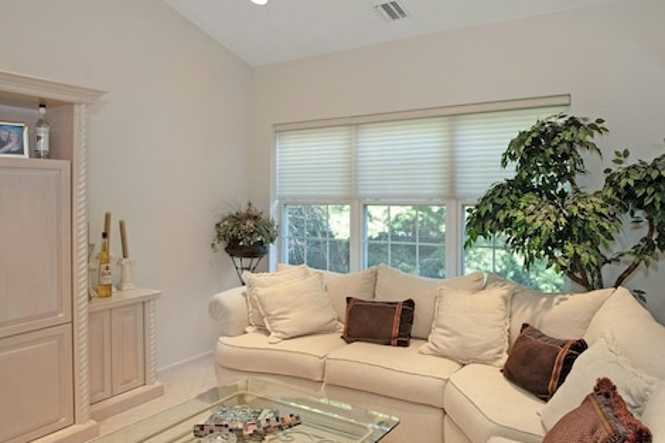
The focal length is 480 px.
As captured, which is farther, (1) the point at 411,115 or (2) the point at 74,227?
(1) the point at 411,115

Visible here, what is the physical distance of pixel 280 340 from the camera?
10.8 feet

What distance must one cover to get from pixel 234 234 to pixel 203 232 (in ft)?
1.12

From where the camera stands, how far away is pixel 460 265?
3851mm

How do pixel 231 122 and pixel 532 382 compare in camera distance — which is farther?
pixel 231 122

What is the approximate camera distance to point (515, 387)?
92.5 inches

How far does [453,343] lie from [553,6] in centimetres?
243

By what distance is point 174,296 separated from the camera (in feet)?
14.1

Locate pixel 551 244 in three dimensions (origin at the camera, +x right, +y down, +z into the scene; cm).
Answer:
(129, 13, 271)

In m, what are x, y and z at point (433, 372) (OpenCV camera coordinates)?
(0.57, 0.85, 2.59)

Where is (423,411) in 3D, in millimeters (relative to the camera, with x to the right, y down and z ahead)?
(508, 1052, 2561)

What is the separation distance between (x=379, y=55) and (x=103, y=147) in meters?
2.33

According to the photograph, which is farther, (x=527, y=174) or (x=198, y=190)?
(x=198, y=190)

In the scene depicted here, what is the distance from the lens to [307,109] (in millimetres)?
4597

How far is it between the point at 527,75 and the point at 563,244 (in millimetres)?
1430

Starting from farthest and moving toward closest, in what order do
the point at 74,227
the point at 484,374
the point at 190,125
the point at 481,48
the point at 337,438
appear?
1. the point at 190,125
2. the point at 481,48
3. the point at 74,227
4. the point at 484,374
5. the point at 337,438

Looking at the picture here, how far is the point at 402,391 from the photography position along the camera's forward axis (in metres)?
2.61

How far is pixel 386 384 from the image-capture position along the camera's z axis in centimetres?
266

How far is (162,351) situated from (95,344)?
0.91 meters

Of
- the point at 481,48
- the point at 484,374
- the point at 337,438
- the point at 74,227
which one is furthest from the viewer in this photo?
the point at 481,48

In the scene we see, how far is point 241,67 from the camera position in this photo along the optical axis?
16.0ft

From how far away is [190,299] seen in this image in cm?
443

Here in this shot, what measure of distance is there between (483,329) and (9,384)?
2656 mm
